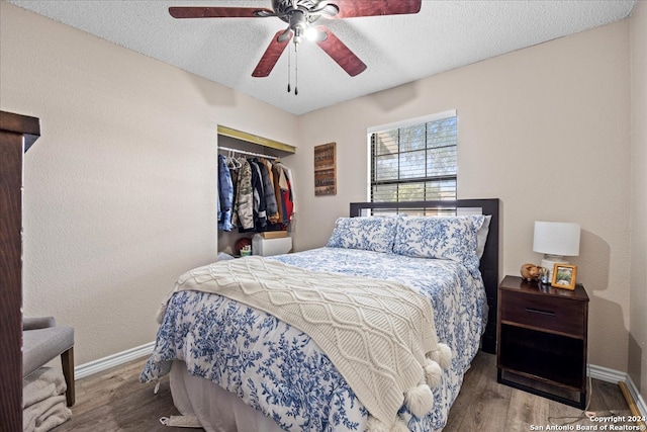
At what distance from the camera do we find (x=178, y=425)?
5.13 feet

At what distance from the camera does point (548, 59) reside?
225cm

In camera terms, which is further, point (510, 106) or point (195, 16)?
point (510, 106)

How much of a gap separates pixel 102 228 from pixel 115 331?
81cm

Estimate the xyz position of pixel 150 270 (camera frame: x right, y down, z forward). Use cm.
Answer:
(-147, 46, 248)

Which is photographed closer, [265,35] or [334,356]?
[334,356]

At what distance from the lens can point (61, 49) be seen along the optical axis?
203 centimetres

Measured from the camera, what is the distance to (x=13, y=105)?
185 cm

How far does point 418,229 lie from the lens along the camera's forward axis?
8.08 ft

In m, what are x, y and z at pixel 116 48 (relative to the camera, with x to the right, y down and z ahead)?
(-1.62, -1.31, 2.29)

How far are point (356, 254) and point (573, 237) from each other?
147cm

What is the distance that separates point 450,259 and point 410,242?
1.14 ft

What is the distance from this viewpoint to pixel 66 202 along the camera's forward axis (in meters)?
2.05

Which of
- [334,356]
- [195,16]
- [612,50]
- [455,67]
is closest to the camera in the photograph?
[334,356]

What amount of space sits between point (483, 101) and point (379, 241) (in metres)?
1.51

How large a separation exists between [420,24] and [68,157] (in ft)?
8.68

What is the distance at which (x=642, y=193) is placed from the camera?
173cm

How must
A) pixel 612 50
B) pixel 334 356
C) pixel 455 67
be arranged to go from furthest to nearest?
pixel 455 67 → pixel 612 50 → pixel 334 356

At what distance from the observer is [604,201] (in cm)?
204

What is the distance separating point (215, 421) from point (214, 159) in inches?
88.4

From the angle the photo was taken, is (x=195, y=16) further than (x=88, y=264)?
No

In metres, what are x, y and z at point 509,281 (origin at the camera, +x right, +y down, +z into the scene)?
(1.33, 0.47, 2.10)

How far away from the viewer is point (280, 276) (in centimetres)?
158
